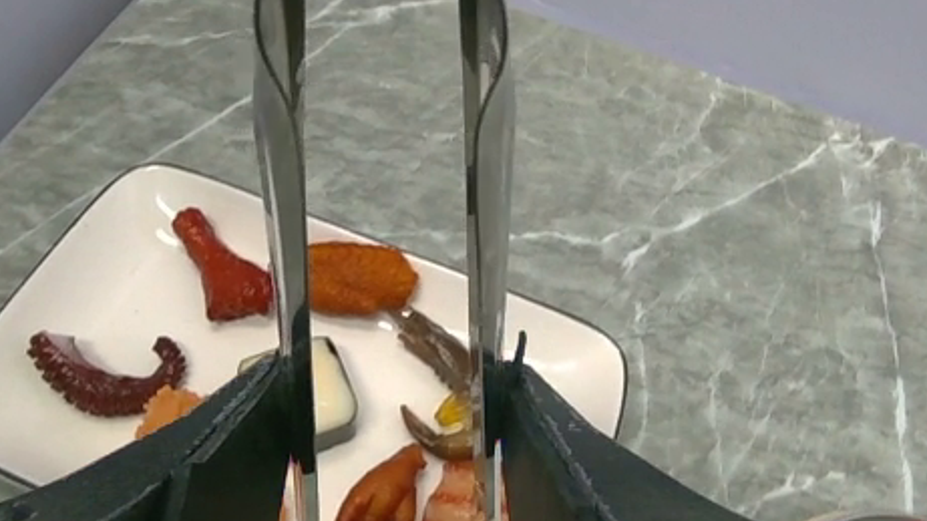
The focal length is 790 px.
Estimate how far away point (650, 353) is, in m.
0.375
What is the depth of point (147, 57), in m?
0.446
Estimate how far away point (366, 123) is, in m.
0.434
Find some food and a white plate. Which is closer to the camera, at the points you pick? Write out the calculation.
Food: at (101, 393), depth ≈ 31.2 cm
White plate: at (115, 286), depth ≈ 34.7 cm
Depths: 31.2 < 34.7
Closer: food
